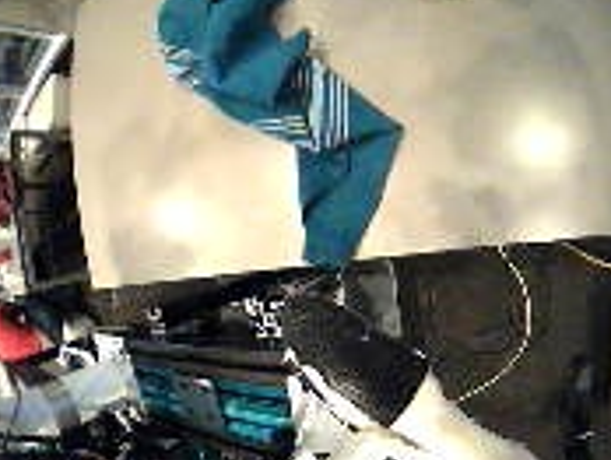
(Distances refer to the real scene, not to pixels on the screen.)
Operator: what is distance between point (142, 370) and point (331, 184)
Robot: 44.1 centimeters
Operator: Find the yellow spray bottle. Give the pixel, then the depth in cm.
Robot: not in frame
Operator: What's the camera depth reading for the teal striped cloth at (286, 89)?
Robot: 27.7 centimeters
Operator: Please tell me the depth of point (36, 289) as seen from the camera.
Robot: 86.6 centimeters
